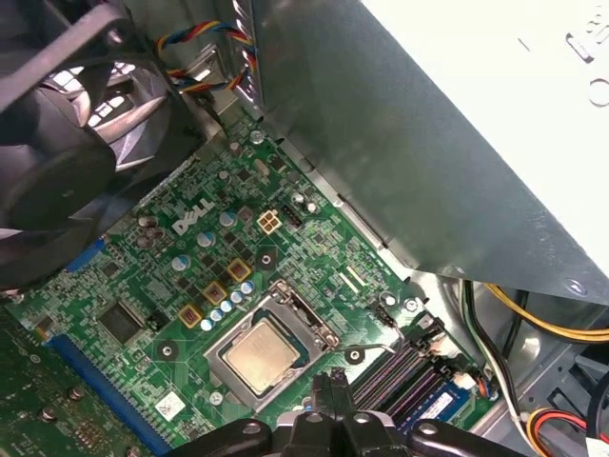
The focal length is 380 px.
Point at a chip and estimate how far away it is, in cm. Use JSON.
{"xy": [119, 321], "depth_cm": 20.8}
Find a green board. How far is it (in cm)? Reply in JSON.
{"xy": [326, 261], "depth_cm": 22.0}
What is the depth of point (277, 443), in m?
0.102
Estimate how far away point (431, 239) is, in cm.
15.5
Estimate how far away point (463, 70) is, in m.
0.080
